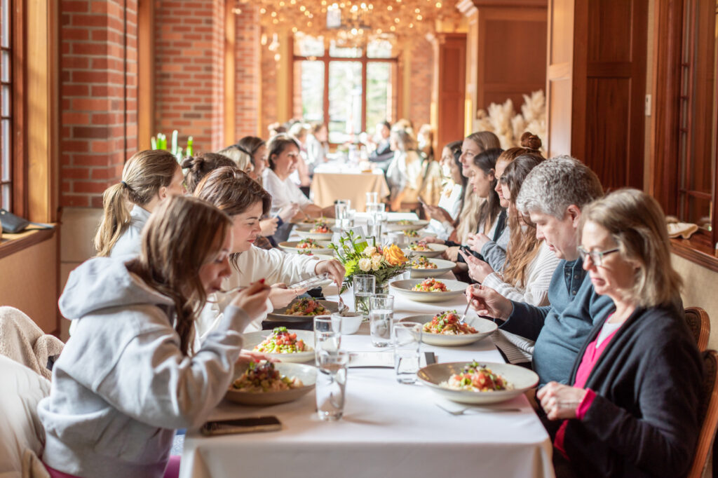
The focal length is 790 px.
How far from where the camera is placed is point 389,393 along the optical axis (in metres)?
1.90

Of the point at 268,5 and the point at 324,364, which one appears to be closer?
the point at 324,364

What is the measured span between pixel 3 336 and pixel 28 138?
2670mm

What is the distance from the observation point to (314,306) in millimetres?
2652

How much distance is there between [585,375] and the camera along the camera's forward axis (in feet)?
6.45

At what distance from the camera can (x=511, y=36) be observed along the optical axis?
927cm

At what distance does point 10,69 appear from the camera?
14.2 feet

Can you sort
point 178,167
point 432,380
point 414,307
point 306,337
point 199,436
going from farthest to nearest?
point 178,167, point 414,307, point 306,337, point 432,380, point 199,436

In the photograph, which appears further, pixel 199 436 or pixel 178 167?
pixel 178 167

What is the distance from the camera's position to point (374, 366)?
6.97 feet

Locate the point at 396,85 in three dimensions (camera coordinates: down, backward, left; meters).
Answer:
(-3.33, -17.27, -0.82)

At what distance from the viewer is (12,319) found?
2129mm

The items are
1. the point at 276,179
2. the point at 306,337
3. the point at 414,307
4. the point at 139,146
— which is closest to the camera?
the point at 306,337

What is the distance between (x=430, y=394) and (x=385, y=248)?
0.97 metres

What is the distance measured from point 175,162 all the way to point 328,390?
1.98m

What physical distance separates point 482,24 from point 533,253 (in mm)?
6616

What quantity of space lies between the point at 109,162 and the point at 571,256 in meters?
3.23

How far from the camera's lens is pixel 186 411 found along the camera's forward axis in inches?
61.6

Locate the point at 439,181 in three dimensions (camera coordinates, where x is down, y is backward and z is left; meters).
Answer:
(-0.65, -8.95, -0.91)

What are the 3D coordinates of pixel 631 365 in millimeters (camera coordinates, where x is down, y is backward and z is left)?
(278, -1743, -598)

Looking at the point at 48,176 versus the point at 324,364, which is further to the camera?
the point at 48,176

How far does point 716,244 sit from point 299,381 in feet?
8.35

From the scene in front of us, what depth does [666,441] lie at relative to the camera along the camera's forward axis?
164cm
